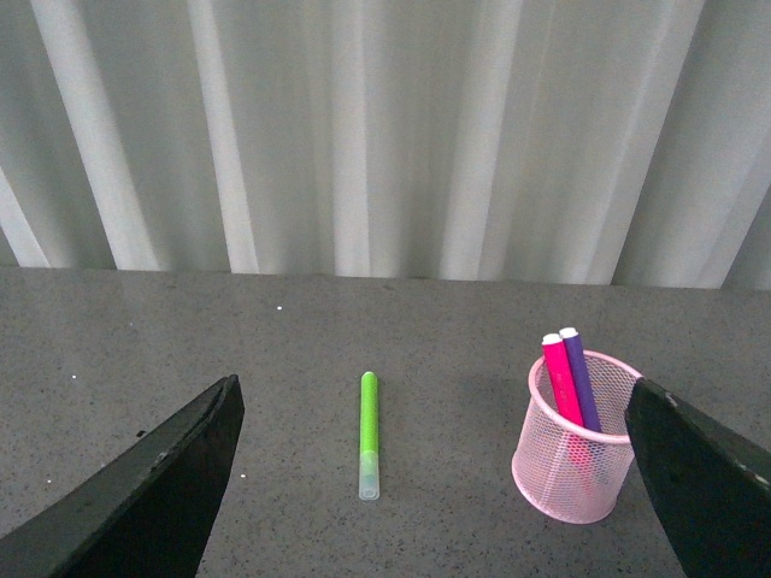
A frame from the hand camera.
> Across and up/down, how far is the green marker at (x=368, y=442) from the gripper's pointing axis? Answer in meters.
Shift 0.024 meters to the left and 0.241 meters down.
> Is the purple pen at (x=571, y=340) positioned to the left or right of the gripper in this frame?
Easy: right.
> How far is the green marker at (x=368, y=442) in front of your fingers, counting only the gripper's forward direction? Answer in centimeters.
21.2 centimeters more.
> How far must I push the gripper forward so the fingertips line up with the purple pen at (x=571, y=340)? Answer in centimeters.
Around 19.2 centimeters forward.
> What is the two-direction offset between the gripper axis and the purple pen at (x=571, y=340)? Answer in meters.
To line the gripper up with the purple pen at (x=571, y=340) in its own frame, it should move 0.119 meters to the right and 0.121 meters down.
